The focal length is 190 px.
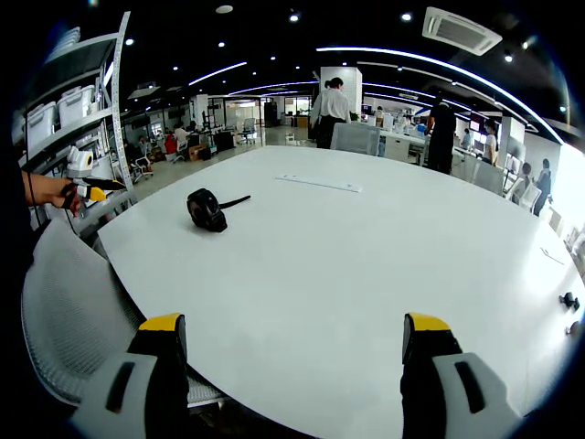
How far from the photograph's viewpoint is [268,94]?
547.9 centimetres

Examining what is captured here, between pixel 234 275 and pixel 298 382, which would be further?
pixel 234 275

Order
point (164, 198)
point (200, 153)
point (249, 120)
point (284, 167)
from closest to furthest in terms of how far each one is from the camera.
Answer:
point (164, 198) → point (284, 167) → point (200, 153) → point (249, 120)

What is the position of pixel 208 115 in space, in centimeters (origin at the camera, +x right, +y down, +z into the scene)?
(-247.8, -316.6, 447.2)

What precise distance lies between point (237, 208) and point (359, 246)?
0.314 meters

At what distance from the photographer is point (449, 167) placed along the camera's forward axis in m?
1.992

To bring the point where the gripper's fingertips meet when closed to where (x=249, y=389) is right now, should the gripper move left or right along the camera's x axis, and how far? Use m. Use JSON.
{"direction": "left", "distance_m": 0.055}

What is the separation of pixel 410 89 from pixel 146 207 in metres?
7.280

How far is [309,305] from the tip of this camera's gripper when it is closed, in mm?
136

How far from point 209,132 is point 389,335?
5.423m

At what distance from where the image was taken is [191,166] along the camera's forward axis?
3660mm

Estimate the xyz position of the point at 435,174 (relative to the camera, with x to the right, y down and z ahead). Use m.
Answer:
(0.758, -0.283, 0.819)

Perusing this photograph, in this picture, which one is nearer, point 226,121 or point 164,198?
point 164,198

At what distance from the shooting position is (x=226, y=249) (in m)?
0.352

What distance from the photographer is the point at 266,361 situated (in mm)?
183

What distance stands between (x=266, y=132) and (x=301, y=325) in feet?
20.337

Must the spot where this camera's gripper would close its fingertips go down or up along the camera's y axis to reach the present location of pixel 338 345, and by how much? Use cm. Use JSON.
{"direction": "down", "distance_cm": 8.3}

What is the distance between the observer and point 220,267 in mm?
313

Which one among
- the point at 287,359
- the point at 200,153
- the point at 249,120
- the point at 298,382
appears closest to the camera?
the point at 298,382

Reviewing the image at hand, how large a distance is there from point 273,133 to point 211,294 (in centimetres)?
607.2

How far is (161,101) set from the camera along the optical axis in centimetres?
438.5

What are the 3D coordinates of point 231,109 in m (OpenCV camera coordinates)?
(-2.096, -3.849, 5.269)

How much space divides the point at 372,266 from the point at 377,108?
6.832 m

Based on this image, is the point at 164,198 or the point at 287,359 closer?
the point at 287,359

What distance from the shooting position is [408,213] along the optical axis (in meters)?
0.457

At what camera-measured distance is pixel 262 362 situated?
181mm

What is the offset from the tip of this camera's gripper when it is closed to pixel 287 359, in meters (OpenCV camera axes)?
(-0.013, 0.093, 0.060)
